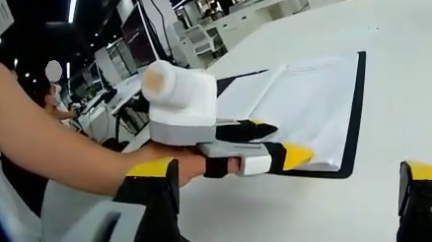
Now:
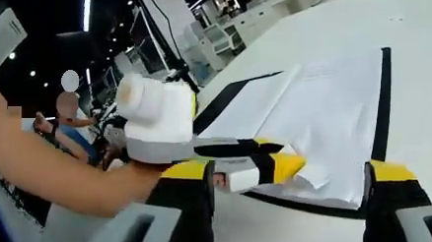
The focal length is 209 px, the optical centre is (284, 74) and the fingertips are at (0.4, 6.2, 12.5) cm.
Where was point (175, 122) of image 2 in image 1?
[202, 107]
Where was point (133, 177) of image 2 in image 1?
[151, 158]
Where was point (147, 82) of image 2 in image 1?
[176, 69]
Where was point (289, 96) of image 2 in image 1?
[276, 89]
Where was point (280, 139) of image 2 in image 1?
[272, 122]
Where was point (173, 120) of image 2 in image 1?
[200, 105]
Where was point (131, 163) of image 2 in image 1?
[151, 145]
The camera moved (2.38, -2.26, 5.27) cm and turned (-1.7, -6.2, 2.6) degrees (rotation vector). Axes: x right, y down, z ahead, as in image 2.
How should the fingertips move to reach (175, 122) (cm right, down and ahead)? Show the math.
Match in image 1: (202, 107)
Lens distortion: too large to triangulate
Depth ≈ 15.2 cm
Right of the camera ≈ -9.1 cm
Down from the camera ≈ 3.9 cm
From the fingertips = (right, down, depth) − fingertips = (-9.1, 3.9, 15.2) − (0.4, 6.2, 12.5) = (-9.5, -2.3, 2.7) cm
Between the fingers? no
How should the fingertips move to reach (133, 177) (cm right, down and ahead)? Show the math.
Match in image 1: (151, 158)
Lens distortion: too large to triangulate
Depth ≈ 13.7 cm
Right of the camera ≈ -14.0 cm
Down from the camera ≈ 9.5 cm
From the fingertips = (right, down, depth) − fingertips = (-14.0, 9.5, 13.7) − (0.4, 6.2, 12.5) = (-14.4, 3.3, 1.2) cm
Between the fingers? no
